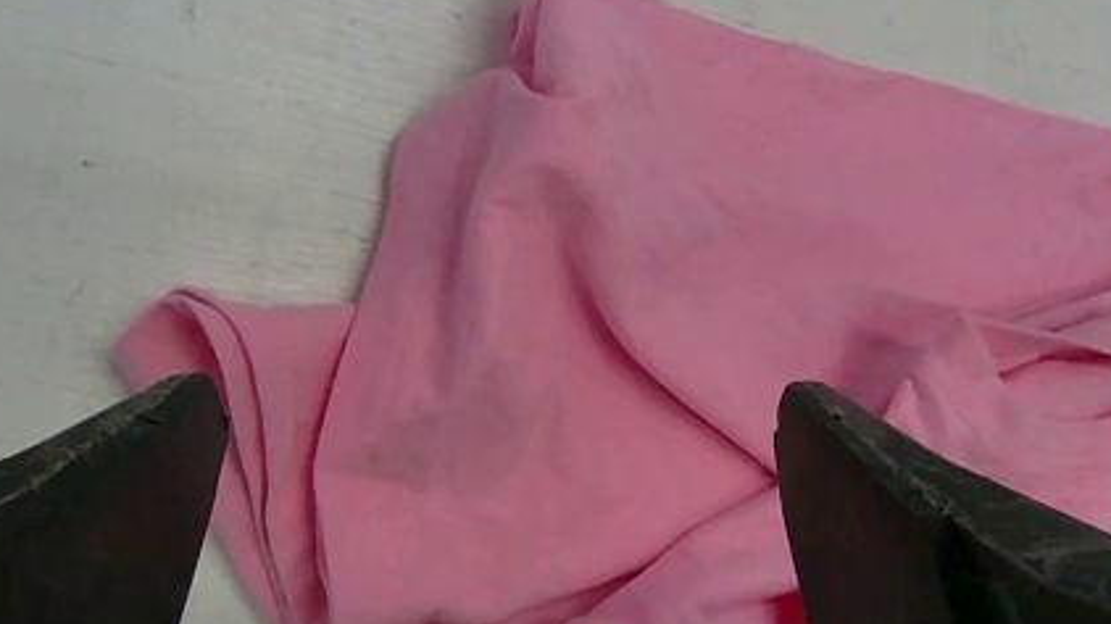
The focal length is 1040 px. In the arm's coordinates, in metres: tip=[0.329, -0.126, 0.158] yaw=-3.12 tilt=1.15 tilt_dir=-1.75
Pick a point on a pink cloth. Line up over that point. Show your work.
Pink cloth: at (501, 509)
Spot straight below the gripper: (303, 456)
Error right in the image ≈ 0.058 m
Error up in the image ≈ -0.013 m
Image right, in the arm's axes = (cos(yaw), sin(yaw)) = (cos(-3.12), sin(-3.12)) = (-1.000, -0.022)
Image up, in the arm's axes = (-sin(yaw), cos(yaw)) = (0.022, -1.000)
Move = error right · image right + error up · image up = 0.058 · (-1.000, -0.022) + (-0.013) · (0.022, -1.000) = (-0.058, 0.012) m
Target = tip + move = (0.329, -0.126) + (-0.058, 0.012) = (0.271, -0.114) m
Distance to move = √((-0.058)² + 0.012²) = 0.059 m
Lined up before moving (within 0.02 m)? 0.059 ≥ 0.02, so no
